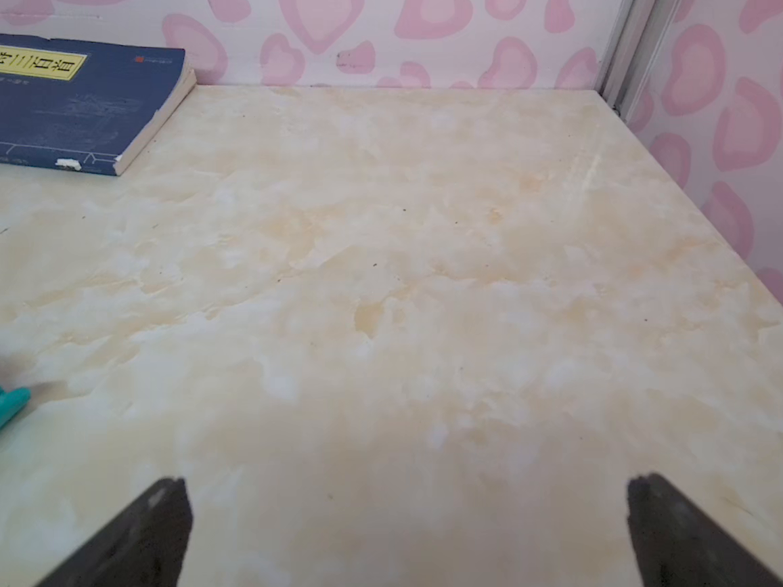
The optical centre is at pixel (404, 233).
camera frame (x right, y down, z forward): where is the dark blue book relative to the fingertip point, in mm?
(-282, -147, 231)
